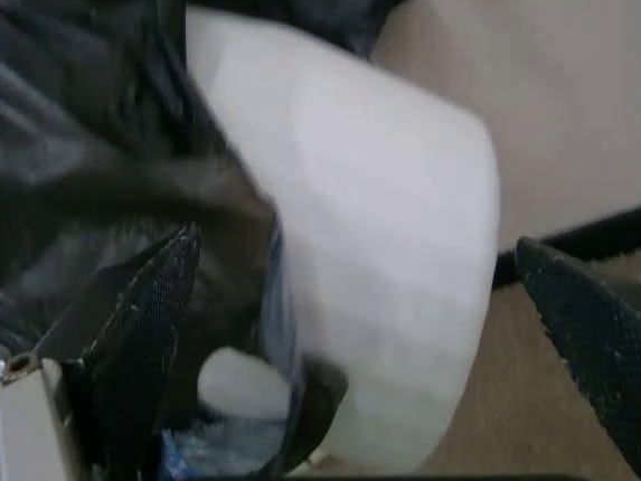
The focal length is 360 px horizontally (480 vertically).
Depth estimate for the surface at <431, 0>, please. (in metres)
Roughly 0.405 metres from the viewpoint.
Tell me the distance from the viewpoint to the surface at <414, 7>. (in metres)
The depth is 0.415 metres.
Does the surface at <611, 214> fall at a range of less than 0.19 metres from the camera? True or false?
False.
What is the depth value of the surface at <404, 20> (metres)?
Approximately 0.426 metres.
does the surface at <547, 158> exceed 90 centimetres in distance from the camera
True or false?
False.
